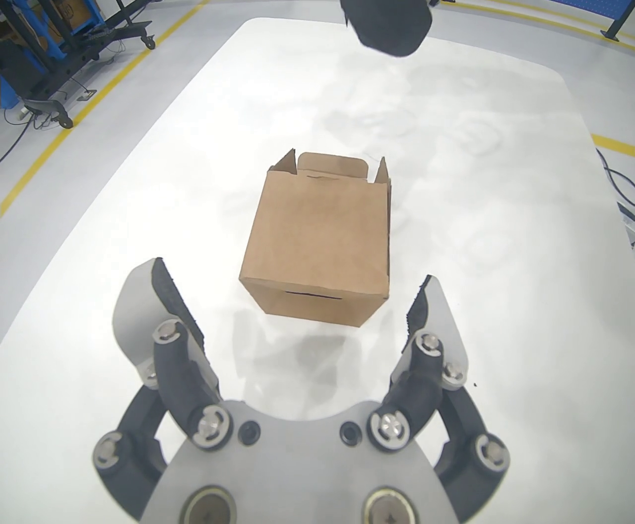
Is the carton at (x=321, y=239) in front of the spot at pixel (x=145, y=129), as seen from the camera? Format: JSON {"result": true}
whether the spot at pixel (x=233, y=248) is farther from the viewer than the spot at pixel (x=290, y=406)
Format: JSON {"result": true}
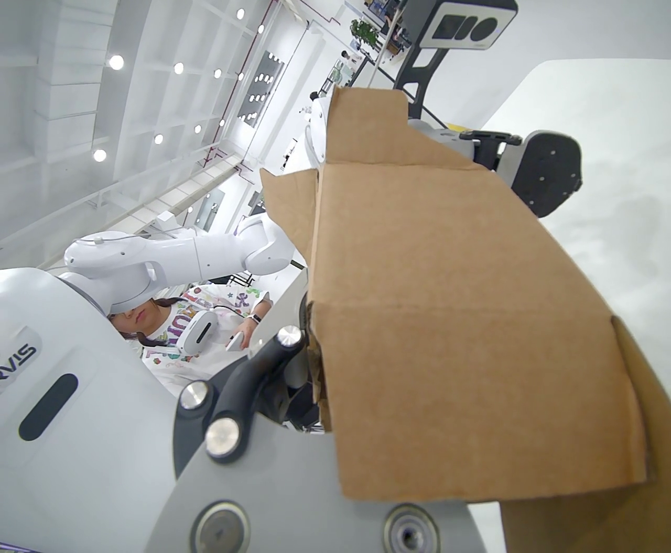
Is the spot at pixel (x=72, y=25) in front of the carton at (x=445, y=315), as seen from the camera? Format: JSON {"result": false}
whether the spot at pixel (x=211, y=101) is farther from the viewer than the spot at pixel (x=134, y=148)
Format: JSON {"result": true}
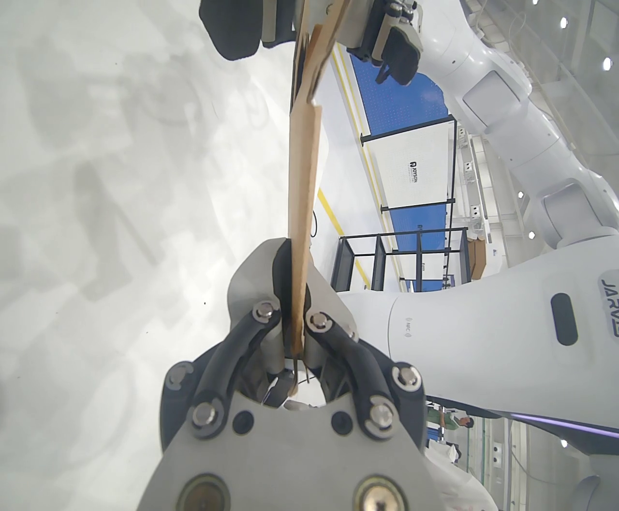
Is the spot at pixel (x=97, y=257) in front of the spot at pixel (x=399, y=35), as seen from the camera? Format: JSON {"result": false}
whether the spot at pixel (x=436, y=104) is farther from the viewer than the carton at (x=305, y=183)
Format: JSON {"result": true}
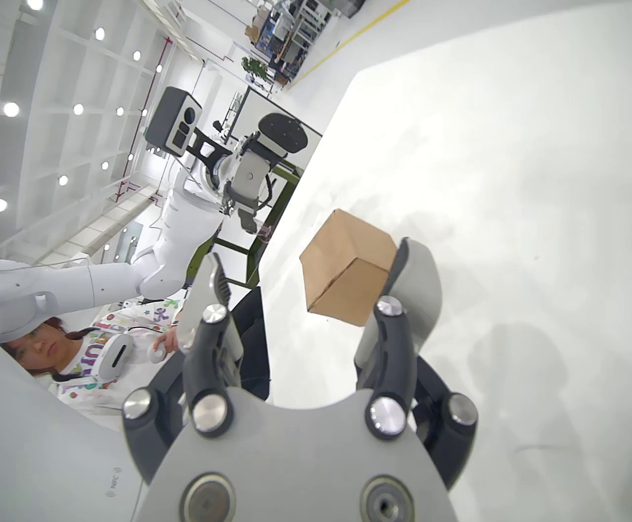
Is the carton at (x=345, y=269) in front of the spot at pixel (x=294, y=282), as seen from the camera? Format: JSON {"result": true}
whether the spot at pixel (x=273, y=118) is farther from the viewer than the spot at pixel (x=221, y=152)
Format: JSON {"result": false}
